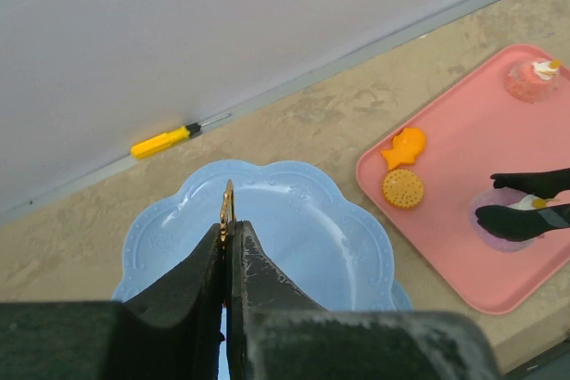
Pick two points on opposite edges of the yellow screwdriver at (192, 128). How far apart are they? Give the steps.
True span ≈ 14.4 cm
Edges: (132, 154), (229, 113)
Span in pixels = sqrt((229 - 132)^2 + (154 - 113)^2) = 105 px
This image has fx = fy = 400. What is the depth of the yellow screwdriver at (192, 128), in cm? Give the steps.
Distance from the camera = focal length * true span / span in pixels = 400 * 14.4 / 105 = 54.9 cm
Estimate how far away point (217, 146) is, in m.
0.529
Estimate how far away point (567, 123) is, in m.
0.474
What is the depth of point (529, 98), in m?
0.484
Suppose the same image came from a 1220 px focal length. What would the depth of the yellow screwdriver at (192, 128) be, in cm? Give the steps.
Distance from the camera = focal length * true span / span in pixels = 1220 * 14.4 / 105 = 167.3 cm
